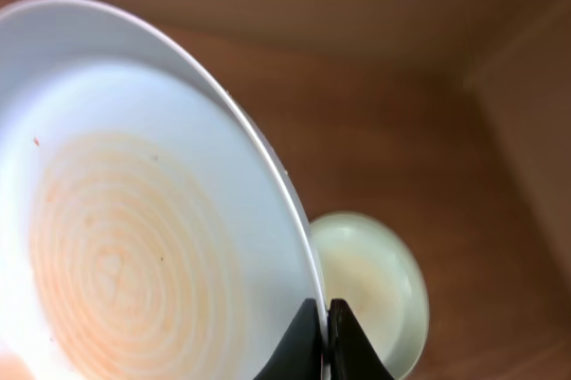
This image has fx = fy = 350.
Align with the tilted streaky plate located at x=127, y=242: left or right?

Left.

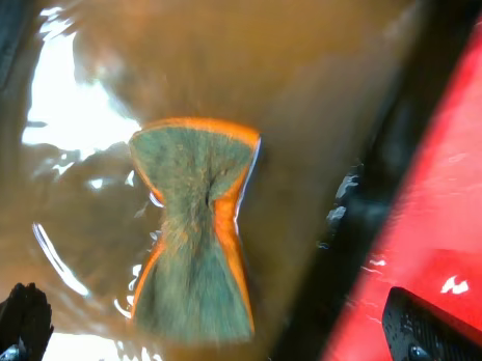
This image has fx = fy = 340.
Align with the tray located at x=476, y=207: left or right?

Right.

